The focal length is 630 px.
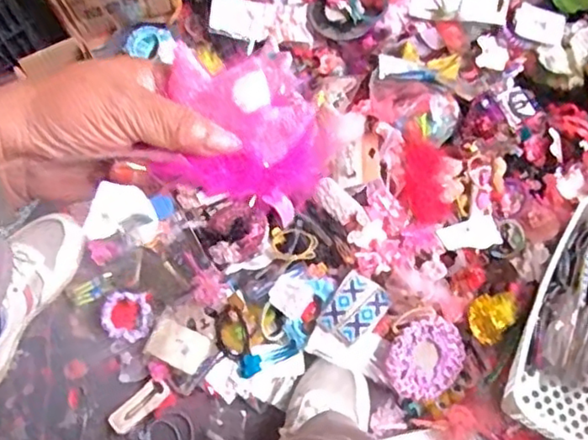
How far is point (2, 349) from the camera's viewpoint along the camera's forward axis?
0.715 m

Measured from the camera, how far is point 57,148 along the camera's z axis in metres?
0.298

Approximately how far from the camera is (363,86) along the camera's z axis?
30.92 inches

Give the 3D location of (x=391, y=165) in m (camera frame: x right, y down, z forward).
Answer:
(0.117, -0.066, 0.754)

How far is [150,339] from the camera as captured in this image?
2.408 feet

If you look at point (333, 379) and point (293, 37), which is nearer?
point (333, 379)

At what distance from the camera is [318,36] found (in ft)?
2.876

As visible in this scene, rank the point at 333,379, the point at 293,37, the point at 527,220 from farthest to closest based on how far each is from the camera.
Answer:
the point at 293,37 > the point at 527,220 > the point at 333,379

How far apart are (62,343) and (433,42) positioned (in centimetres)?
63.1

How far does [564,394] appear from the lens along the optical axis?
75.3 cm

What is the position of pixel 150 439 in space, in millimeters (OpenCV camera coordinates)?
(-170, 260, 737)

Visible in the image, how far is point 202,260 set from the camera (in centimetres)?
75.3

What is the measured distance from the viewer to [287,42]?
89.1cm

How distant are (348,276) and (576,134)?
1.208 ft

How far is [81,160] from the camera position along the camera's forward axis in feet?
1.007

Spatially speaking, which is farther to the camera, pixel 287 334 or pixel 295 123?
pixel 287 334

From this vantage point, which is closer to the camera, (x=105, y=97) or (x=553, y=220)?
(x=105, y=97)

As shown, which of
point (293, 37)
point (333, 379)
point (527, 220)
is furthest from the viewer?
point (293, 37)

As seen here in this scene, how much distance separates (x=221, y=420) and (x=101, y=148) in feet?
1.697

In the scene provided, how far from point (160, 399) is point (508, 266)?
464mm

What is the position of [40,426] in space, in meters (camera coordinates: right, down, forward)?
(-0.302, 0.247, 0.743)

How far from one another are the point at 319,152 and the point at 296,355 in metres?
0.248

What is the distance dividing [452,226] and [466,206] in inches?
1.53
